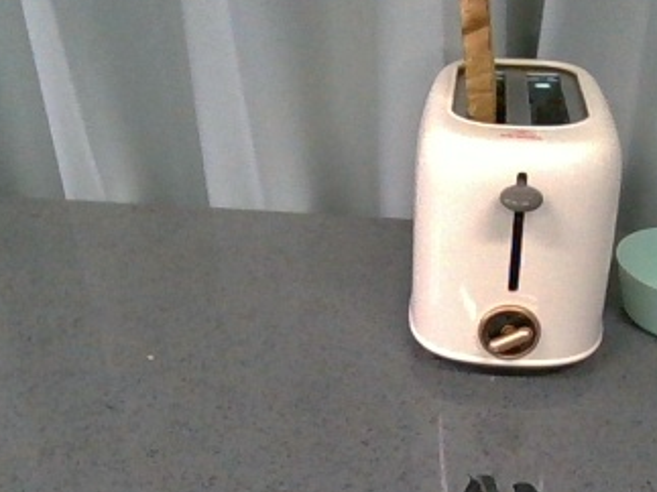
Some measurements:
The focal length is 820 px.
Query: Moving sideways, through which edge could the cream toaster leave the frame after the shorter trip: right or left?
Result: Right
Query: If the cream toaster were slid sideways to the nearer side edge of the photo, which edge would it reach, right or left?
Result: Right
